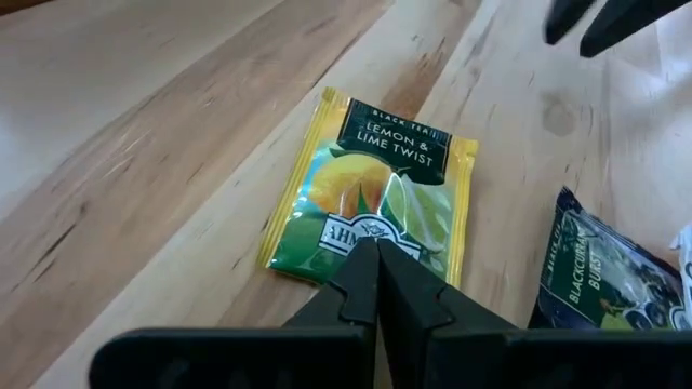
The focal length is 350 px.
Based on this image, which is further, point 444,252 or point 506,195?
point 506,195

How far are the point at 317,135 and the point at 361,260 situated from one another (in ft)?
0.19

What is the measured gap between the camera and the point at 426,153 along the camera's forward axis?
12.8 cm

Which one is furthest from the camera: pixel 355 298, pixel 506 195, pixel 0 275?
pixel 506 195

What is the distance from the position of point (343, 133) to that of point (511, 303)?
8.3 cm

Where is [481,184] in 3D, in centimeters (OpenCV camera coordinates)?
(5.2, -0.5, 13.7)

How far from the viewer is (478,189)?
135 mm

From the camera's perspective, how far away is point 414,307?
0.216 ft

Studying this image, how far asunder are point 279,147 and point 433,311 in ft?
0.27

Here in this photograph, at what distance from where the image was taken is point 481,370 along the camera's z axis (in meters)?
0.04

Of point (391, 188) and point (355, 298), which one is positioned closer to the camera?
point (355, 298)

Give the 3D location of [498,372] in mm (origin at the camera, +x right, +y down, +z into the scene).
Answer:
(17, 19, 38)

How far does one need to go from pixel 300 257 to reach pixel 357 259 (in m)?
0.02

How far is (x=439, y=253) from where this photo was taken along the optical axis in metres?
0.11

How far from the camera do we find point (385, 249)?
9.5 cm

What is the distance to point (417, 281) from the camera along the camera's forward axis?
7.5cm

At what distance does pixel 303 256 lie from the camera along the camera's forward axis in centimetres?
10.4
